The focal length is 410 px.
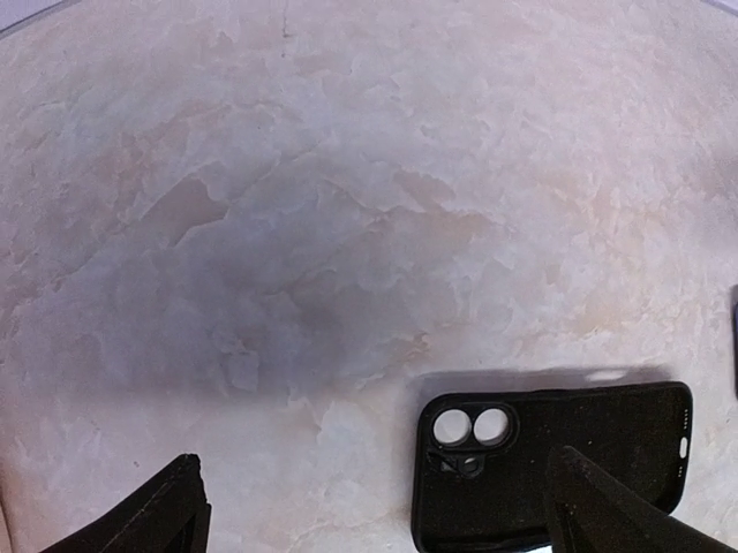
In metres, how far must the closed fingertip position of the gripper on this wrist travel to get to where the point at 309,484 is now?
0.08

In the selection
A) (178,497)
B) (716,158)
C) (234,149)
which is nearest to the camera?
(178,497)

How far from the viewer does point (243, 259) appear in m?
0.17

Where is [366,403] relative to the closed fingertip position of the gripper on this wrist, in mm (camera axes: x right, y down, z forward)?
(-3, 2, 70)

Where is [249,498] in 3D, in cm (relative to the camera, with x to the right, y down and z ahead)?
(-5.2, 9.5, 15.3)

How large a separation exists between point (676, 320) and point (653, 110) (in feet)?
0.45

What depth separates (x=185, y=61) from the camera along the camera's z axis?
7.50 inches

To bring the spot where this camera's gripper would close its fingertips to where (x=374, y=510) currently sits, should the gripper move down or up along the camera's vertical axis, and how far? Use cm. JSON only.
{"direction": "down", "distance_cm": 5.0}

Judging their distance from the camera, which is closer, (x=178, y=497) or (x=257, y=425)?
(x=178, y=497)

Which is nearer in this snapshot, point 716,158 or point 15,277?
point 15,277

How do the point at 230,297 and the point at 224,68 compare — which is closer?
the point at 230,297

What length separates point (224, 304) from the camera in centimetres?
16.8

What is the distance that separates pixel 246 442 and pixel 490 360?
111mm

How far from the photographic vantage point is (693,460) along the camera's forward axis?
166 mm

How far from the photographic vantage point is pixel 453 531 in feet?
0.50

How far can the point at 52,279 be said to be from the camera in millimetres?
164

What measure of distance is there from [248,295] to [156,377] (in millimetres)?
57

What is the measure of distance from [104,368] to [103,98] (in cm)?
15.1

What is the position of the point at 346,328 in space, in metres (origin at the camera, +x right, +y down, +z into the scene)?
(-0.010, 0.022, 0.170)

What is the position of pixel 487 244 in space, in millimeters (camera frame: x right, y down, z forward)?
(53, -15, 181)

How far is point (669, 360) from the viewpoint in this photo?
0.18 m

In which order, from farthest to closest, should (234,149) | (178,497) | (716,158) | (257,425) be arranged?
1. (716,158)
2. (234,149)
3. (257,425)
4. (178,497)

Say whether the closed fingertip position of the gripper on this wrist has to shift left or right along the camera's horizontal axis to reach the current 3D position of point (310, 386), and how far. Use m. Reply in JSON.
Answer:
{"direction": "left", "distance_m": 0.026}

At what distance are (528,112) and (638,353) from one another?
140 millimetres

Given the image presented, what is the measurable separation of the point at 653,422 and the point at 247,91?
0.887ft

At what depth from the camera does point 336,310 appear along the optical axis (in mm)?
171

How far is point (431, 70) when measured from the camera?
0.20 metres
